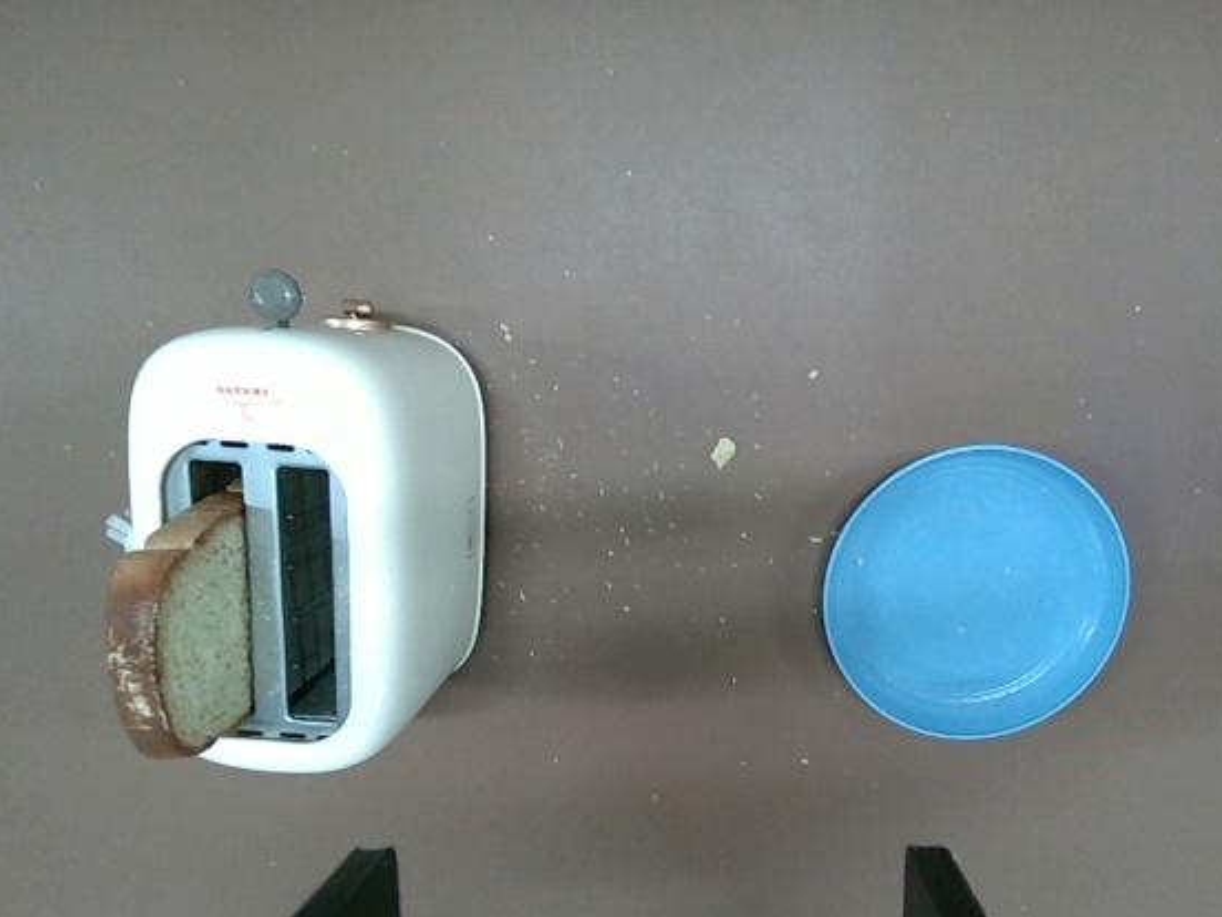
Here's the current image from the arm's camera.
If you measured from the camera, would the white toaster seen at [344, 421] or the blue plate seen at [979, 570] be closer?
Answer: the white toaster
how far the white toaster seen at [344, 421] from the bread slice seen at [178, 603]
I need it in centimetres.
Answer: 10.4 cm
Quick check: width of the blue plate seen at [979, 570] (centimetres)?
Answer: 19.9 cm
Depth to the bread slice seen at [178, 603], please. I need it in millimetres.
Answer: 359 mm
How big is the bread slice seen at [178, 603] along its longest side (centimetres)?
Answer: 10.4 cm
